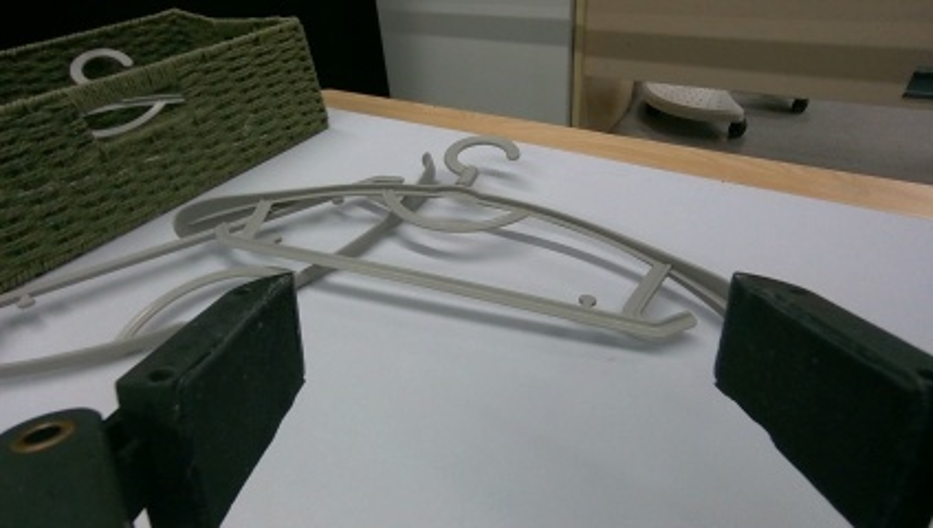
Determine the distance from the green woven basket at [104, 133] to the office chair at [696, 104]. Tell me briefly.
Straight line: 180.4cm.
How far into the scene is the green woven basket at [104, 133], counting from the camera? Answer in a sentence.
It's about 38.6cm away.
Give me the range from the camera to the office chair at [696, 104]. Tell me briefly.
Around 171.6cm.
